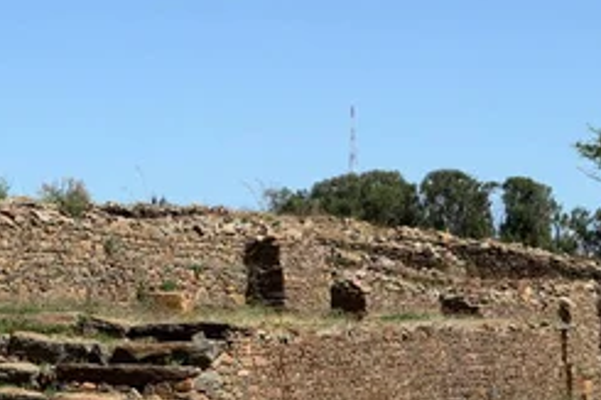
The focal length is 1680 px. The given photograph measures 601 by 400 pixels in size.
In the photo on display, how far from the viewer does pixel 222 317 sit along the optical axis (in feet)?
64.7

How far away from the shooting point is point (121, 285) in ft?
75.9

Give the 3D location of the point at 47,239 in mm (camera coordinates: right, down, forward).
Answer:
(-3332, 518, 22097)

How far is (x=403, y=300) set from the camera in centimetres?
2415

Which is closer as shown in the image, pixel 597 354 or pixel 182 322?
pixel 182 322

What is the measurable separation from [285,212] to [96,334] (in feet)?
51.8

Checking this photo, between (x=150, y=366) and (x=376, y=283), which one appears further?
(x=376, y=283)

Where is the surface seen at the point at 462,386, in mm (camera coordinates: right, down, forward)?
(1999, 2302, 20733)

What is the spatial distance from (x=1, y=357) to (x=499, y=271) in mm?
15587

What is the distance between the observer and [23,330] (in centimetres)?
1884

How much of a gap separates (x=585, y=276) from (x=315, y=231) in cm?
558

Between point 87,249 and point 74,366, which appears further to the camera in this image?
point 87,249

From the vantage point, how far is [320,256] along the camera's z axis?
25.1 metres

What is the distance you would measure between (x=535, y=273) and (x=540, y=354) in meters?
9.64

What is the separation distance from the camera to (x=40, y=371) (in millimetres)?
17564

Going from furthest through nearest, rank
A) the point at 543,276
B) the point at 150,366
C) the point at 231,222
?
the point at 543,276
the point at 231,222
the point at 150,366

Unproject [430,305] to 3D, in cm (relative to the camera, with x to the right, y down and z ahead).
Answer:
(187, 152, 2412)

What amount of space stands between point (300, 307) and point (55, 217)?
3.98m

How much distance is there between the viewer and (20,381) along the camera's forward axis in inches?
697

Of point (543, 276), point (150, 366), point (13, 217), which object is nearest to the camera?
point (150, 366)

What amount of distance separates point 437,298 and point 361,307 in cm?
135

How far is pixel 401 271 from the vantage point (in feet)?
91.4

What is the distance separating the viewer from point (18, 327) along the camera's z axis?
18934 mm
